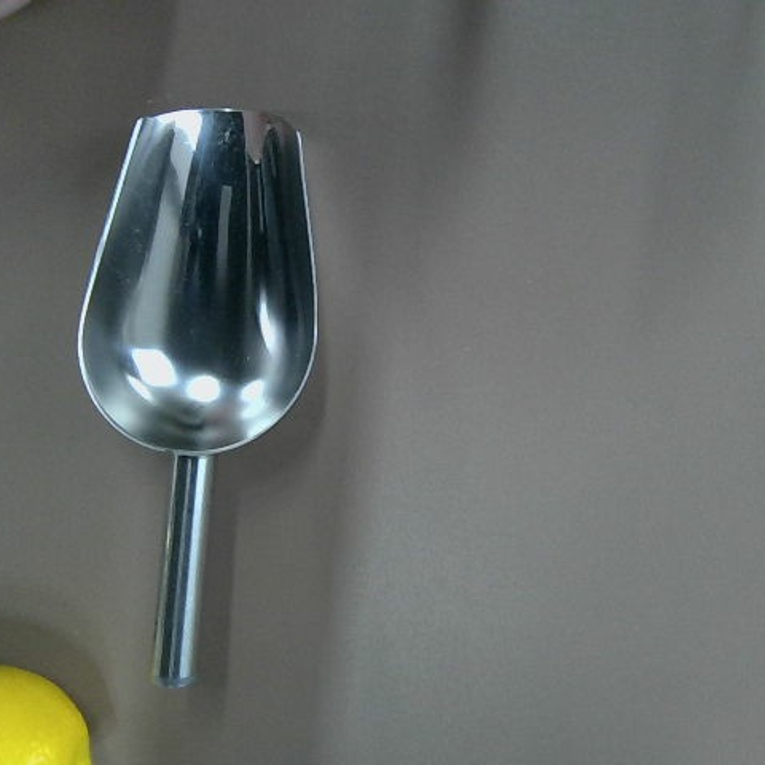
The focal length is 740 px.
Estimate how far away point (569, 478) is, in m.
0.333
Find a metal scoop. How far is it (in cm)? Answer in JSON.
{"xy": [198, 319], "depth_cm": 30.3}
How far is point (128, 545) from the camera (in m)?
0.352
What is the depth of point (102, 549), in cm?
35.3
